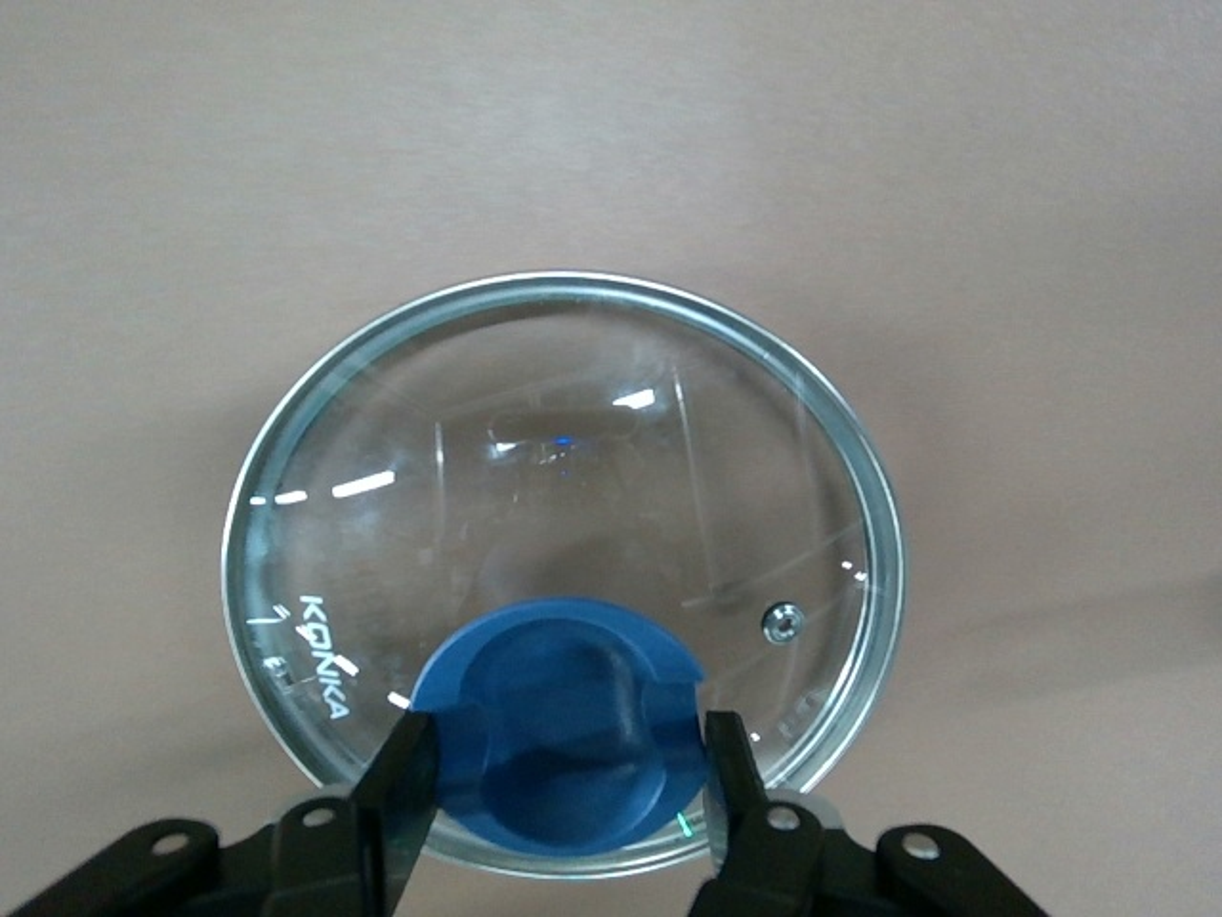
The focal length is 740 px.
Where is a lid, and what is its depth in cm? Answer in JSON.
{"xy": [527, 438], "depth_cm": 18.6}
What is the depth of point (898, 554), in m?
0.196
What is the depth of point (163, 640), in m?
0.202
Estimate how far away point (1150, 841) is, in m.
0.255
